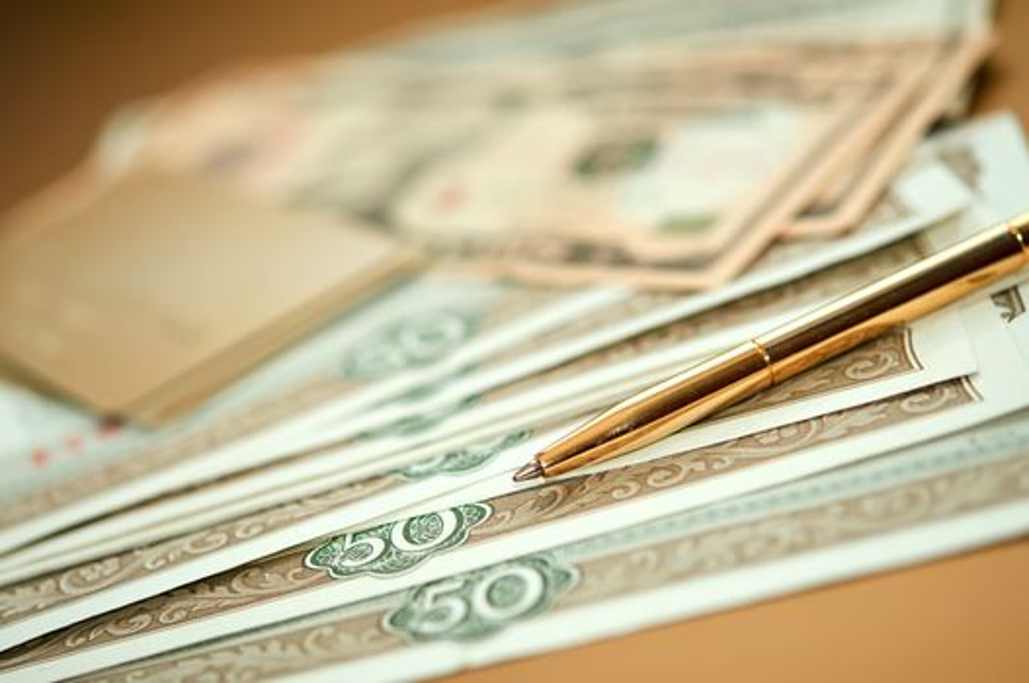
depth of the pen grip section

28.1 cm.

Can I get the width of the pen grip section?

0.9 cm.

